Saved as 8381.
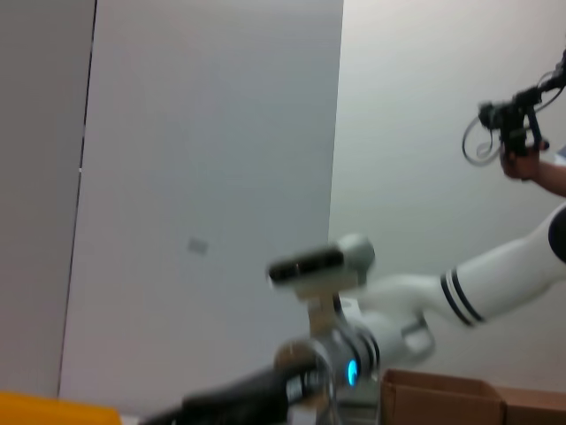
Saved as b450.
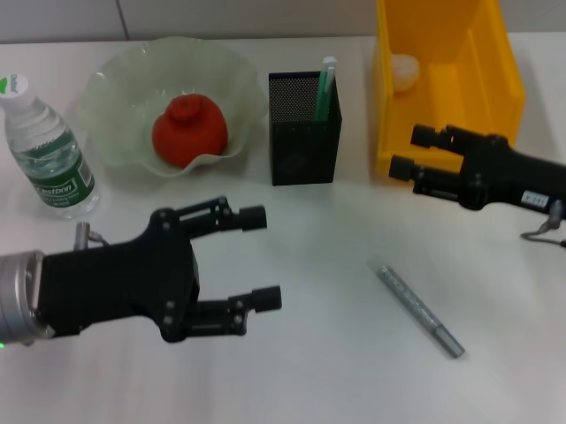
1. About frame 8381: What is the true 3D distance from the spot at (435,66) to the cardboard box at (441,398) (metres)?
Close to 1.45 m.
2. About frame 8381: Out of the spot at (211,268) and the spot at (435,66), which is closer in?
The spot at (211,268) is closer to the camera.
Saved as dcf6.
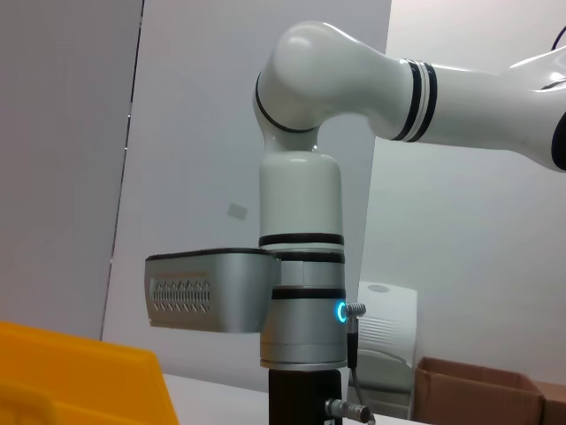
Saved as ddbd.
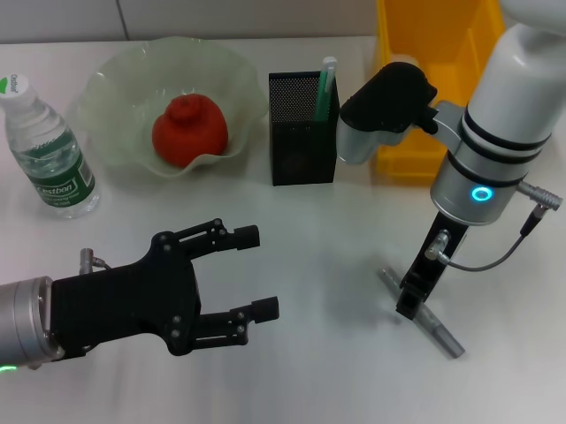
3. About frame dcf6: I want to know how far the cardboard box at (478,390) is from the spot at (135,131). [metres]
Looks like 2.01 m.
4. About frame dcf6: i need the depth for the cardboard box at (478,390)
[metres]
Somewhere near 2.32 m.
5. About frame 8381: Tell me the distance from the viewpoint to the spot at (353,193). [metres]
Around 2.40 m.
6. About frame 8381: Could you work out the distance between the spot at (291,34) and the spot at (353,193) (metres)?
They're about 1.61 m apart.
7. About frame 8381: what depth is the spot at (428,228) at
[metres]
Somewhere near 2.38 m.
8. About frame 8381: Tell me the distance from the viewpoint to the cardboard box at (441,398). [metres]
About 2.36 m from the camera.
